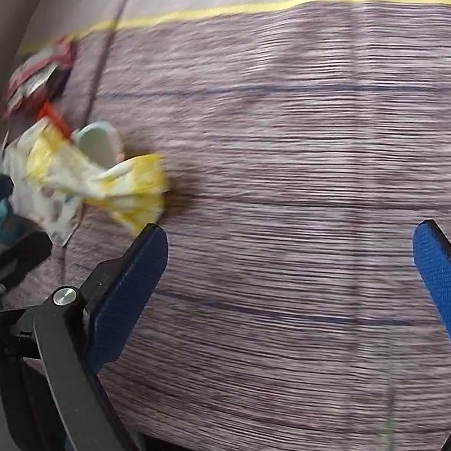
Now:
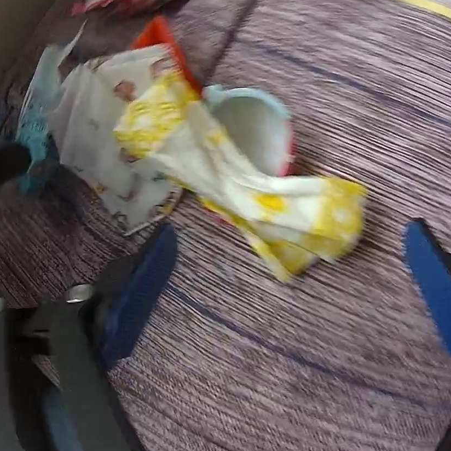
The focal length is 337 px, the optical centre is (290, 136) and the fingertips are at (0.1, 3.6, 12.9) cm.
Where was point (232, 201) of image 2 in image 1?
[91, 192]
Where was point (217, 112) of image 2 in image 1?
[80, 145]
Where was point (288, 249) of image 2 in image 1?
[136, 213]
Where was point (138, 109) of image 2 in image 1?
[33, 156]
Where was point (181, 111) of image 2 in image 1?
[52, 149]
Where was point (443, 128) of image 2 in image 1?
[226, 95]
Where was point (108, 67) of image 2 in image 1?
[22, 142]
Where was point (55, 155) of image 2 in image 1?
[11, 208]
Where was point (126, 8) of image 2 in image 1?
[32, 104]
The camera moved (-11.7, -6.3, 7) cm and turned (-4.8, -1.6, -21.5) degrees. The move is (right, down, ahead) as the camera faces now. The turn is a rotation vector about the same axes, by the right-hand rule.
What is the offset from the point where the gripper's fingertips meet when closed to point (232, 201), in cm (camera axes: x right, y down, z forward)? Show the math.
In image 1: (91, 192)
Lens distortion: too large to triangulate
Depth ≈ 15.3 cm
Right of the camera = (x - centre x) * depth / focal length = (232 - 290) * 15.3 / 337 = -2.6 cm
Down from the camera = (y - centre y) * depth / focal length = (201 - 136) * 15.3 / 337 = 3.0 cm
From the fingertips = (right, down, depth) - fingertips = (-2.6, 3.0, 15.3) - (0.1, 3.6, 12.9) = (-2.7, -0.6, 2.4) cm
Between the fingers? no
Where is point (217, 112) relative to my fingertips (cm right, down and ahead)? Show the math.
In image 1: (80, 145)
Lens distortion: too large to triangulate
Depth ≈ 17.4 cm
Right of the camera = (x - centre x) * depth / focal length = (217 - 290) * 17.4 / 337 = -3.8 cm
Down from the camera = (y - centre y) * depth / focal length = (112 - 136) * 17.4 / 337 = -1.2 cm
From the fingertips = (right, down, depth) - fingertips = (-3.8, -1.2, 17.4) - (0.1, 3.6, 12.9) = (-3.9, -4.8, 4.5) cm
Between the fingers? no
